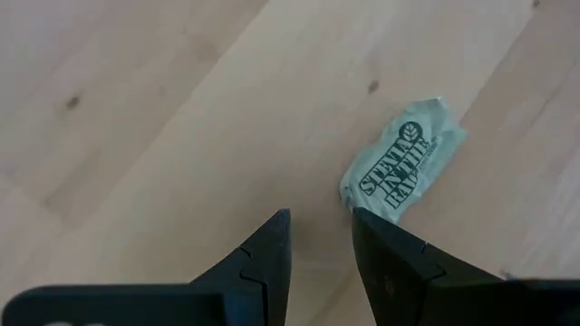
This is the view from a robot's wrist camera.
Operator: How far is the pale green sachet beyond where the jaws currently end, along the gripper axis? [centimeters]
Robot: 1.1 centimeters
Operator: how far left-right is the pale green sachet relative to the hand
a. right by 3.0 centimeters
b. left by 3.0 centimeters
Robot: a
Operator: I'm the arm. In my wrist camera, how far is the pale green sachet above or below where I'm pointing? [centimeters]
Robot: up by 1.5 centimeters
